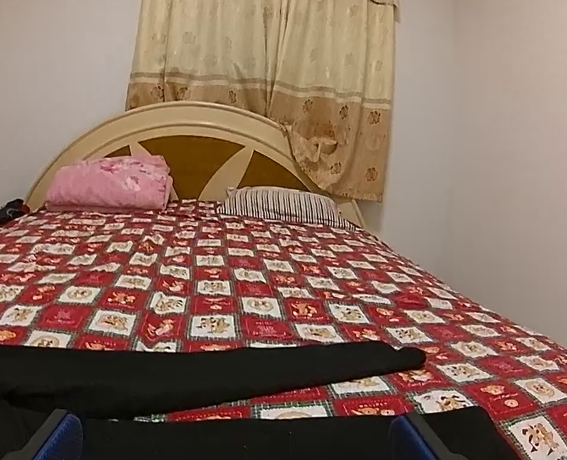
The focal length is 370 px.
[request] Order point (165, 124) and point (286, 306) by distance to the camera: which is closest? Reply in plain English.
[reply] Between point (165, 124) and point (286, 306), the lens is nearest to point (286, 306).
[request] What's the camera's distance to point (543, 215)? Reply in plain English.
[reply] Point (543, 215) is at a depth of 1.43 m.
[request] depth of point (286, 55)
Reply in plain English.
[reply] Point (286, 55) lies at roughly 1.93 m from the camera.
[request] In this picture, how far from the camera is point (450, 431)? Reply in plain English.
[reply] In this image, the depth of point (450, 431) is roughly 0.32 m.
